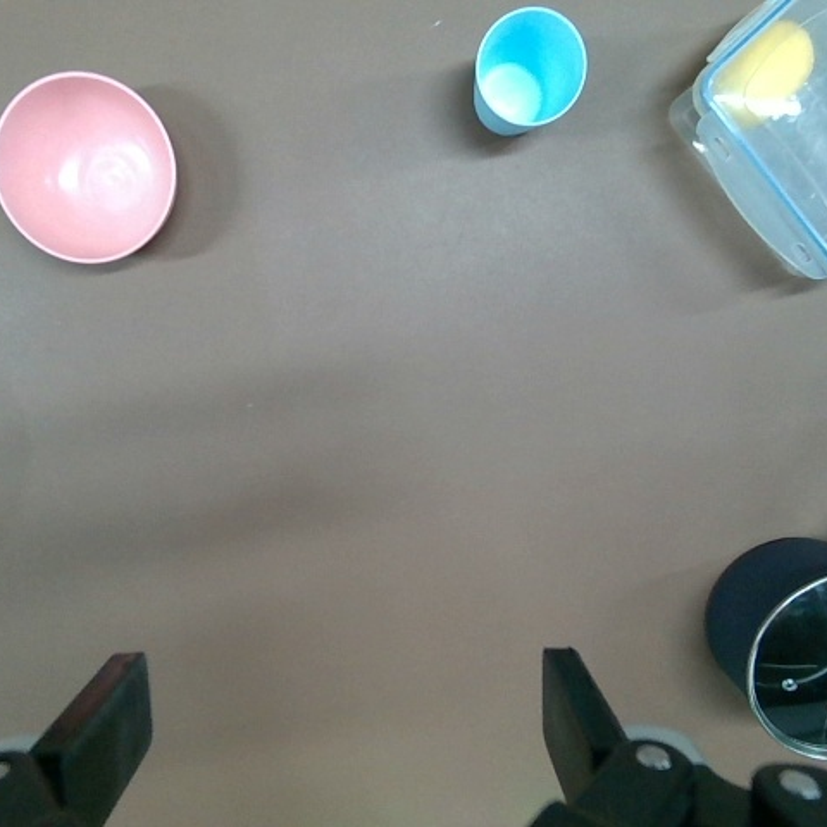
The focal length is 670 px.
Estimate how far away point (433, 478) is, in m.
0.595
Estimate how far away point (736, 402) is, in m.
0.589
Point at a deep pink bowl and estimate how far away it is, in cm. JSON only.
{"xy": [81, 150], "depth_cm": 52.3}
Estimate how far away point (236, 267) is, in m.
0.558
